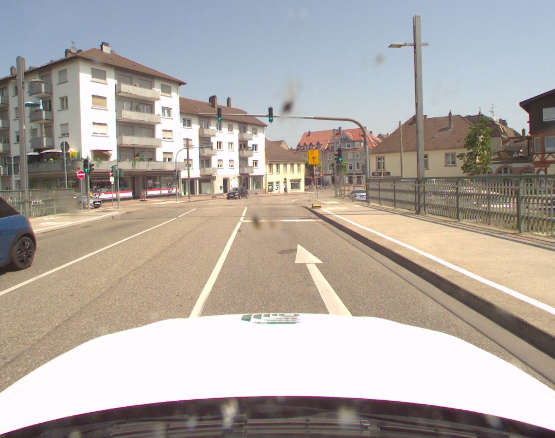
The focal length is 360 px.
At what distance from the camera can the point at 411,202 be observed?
14066 mm

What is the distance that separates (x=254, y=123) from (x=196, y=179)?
54.3 ft

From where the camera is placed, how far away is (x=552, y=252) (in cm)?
644

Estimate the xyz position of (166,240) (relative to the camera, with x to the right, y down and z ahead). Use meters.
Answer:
(-2.92, 0.53, 9.50)

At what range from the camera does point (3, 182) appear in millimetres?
43945

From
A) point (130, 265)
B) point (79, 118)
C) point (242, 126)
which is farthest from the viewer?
point (242, 126)

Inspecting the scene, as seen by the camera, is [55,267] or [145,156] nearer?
[55,267]

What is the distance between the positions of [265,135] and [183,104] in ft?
59.3

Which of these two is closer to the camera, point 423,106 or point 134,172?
point 423,106

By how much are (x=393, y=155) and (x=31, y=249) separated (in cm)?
5364

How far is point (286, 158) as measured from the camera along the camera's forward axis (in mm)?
71059

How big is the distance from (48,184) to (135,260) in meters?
40.8

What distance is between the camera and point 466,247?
7.10 metres

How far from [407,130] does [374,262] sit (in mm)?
54964

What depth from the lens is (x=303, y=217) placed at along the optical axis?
49.3 ft

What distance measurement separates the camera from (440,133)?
173 feet

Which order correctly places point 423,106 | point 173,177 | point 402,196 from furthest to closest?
point 173,177, point 402,196, point 423,106

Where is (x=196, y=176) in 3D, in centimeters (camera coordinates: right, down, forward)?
(-1170, -613, 5116)

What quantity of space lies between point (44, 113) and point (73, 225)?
3106 cm

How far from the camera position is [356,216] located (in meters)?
13.5

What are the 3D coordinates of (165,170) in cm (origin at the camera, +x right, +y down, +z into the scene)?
(-1368, -585, 4324)

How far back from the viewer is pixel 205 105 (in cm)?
5706
